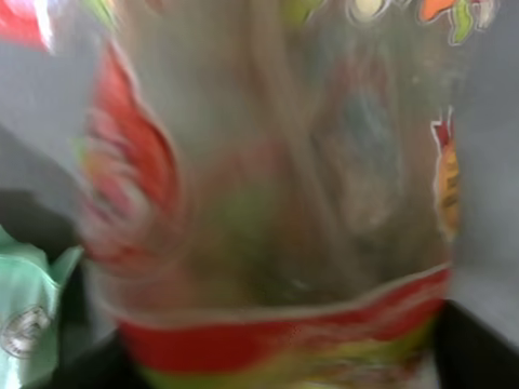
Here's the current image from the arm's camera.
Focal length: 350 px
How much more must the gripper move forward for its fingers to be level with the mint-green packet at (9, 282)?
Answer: 13 millimeters
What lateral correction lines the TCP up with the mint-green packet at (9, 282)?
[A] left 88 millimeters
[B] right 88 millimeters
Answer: [A]
